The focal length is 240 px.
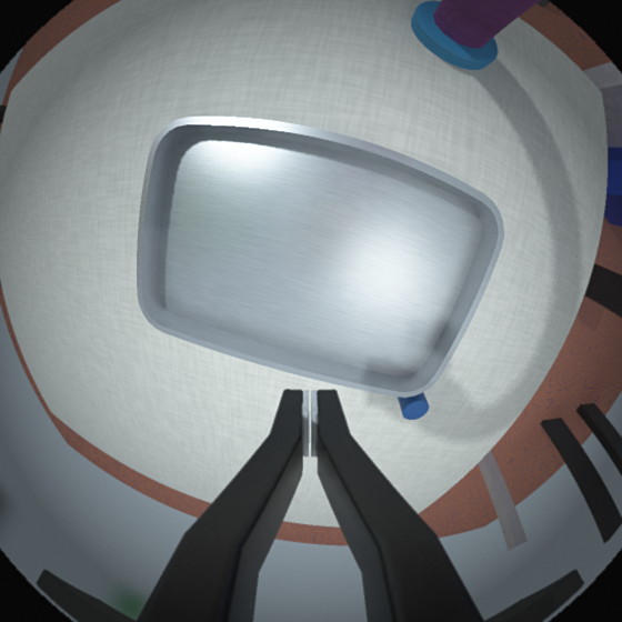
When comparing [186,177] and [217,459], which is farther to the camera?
[217,459]

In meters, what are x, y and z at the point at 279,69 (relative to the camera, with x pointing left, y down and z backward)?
(0.028, -0.212, -0.136)

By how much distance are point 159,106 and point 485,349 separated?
1.453ft

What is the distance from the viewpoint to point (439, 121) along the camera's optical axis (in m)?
0.145

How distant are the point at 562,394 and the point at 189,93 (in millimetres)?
2622

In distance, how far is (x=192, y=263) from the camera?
0.697 ft

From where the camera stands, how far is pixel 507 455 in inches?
58.11

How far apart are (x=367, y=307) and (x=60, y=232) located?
1.427ft

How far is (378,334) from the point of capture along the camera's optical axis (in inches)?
8.94

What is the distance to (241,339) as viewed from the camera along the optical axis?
235 mm

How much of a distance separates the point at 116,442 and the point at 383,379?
65.5cm

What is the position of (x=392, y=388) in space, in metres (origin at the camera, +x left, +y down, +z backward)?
(-0.081, 0.077, -0.224)

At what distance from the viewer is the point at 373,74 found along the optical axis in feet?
0.438

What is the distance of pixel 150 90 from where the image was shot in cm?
13.9

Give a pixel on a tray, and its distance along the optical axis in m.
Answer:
(311, 252), 0.201 m

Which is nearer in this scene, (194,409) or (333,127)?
(333,127)

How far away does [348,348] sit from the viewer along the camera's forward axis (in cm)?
23.5

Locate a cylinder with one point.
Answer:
(413,407)

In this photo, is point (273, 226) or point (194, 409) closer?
point (273, 226)
